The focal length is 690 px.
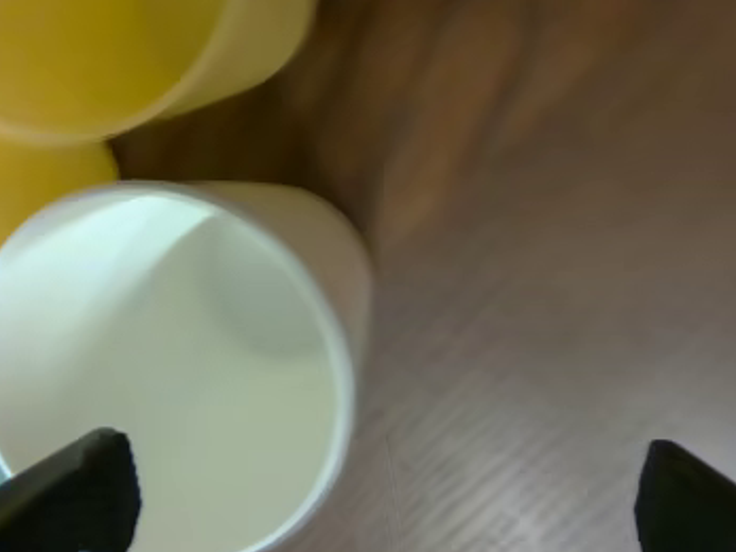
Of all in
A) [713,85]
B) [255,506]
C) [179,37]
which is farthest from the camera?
[179,37]

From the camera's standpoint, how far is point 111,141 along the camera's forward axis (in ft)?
0.679

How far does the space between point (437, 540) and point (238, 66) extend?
153mm

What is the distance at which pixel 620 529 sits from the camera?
0.207 metres

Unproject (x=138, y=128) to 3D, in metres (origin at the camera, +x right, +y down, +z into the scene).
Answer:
(-0.068, -0.044, 0.205)

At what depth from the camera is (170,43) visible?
194 mm

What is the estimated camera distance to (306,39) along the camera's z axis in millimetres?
189

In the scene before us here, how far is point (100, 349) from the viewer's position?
0.160 metres

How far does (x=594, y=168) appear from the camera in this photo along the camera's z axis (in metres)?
0.183

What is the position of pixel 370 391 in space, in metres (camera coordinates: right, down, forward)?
(0.001, 0.035, 0.211)

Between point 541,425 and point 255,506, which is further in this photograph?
point 541,425

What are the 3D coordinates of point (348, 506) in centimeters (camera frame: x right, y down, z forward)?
(-0.6, 7.3, 22.2)

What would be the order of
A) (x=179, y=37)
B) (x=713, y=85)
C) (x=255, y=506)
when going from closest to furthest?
(x=255, y=506), (x=713, y=85), (x=179, y=37)

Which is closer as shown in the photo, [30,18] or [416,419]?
[30,18]

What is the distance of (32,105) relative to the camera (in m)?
0.133

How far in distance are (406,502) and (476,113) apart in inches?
4.74

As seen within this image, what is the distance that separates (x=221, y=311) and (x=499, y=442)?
91 mm

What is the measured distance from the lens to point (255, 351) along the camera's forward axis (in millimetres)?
206

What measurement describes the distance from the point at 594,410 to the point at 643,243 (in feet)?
0.166

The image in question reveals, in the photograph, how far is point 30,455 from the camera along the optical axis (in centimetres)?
14.1

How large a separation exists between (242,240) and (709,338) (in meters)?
0.134

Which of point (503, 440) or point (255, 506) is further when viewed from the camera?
point (503, 440)

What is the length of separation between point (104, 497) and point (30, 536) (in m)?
0.016
